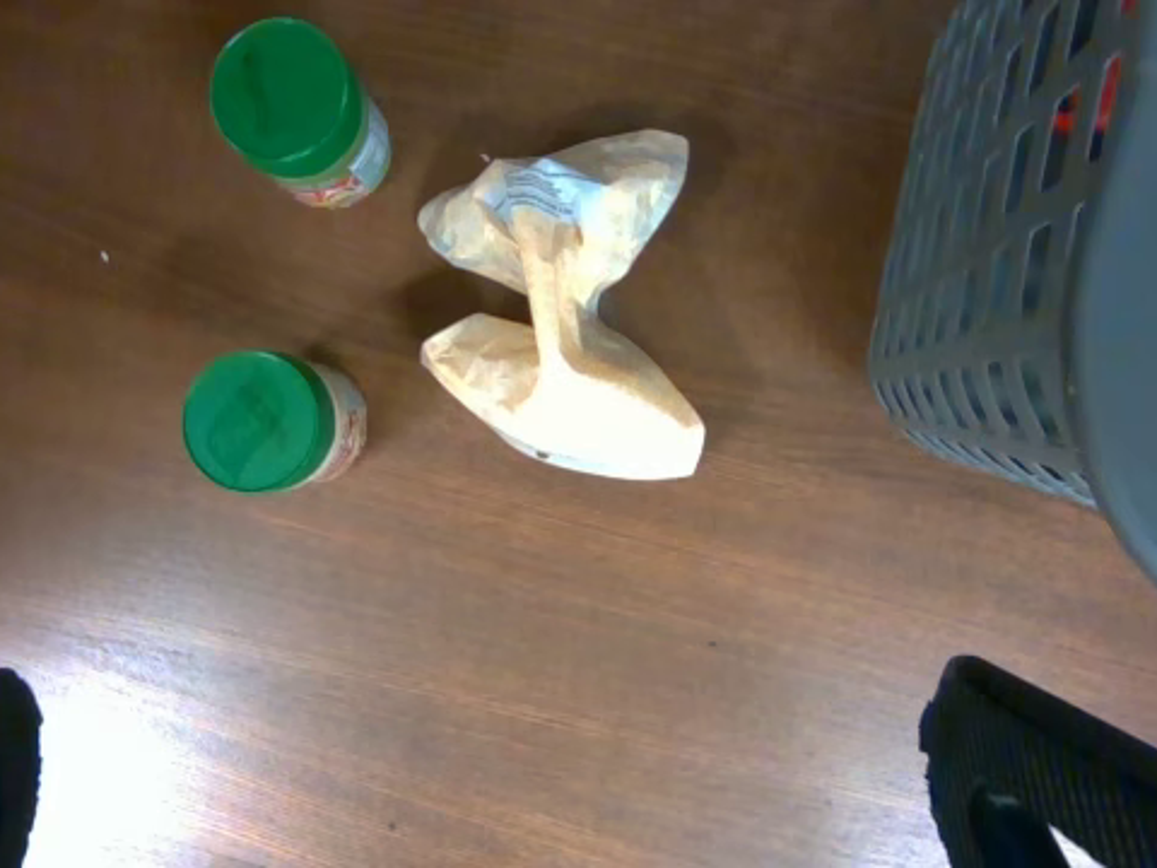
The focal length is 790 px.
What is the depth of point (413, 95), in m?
0.433
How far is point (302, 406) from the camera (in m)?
0.353
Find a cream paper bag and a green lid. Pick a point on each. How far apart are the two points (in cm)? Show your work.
Cream paper bag: pixel (548, 227), depth ~ 36.3 cm
Green lid: pixel (259, 401), depth ~ 35.4 cm
Offset across the image ~ 15.4 cm
Depth offset = 36.3 - 35.4 = 0.9 cm
Straight-line distance = sqrt(offset across the image**2 + depth offset**2) = sqrt(15.4**2 + 0.9**2) = 15.4 cm
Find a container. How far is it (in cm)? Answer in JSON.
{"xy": [1030, 377], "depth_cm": 20.2}
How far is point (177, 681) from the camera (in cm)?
44.5
